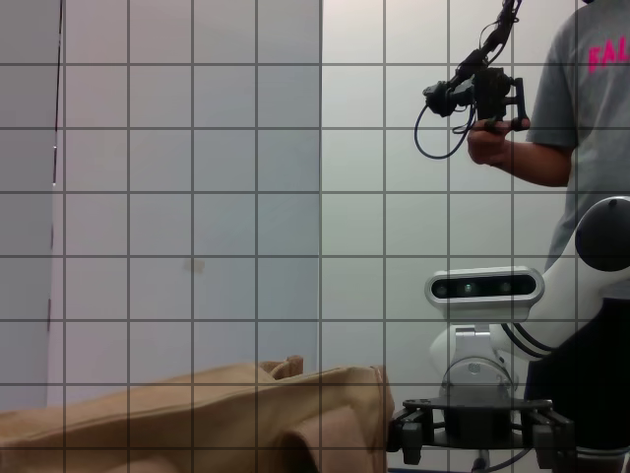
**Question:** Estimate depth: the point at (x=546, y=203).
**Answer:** ~197.0 cm

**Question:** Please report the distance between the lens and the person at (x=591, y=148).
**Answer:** ~108.7 cm

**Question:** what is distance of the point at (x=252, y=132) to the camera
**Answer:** ~94.9 cm

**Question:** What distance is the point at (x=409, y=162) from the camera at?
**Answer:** ~209.9 cm

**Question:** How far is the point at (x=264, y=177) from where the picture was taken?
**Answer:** ~95.5 cm

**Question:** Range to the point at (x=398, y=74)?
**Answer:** ~215.0 cm

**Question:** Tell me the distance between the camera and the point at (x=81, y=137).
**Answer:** ~88.4 cm

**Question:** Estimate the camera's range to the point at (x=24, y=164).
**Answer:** ~81.8 cm

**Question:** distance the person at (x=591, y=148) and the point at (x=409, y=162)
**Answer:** ~102.9 cm

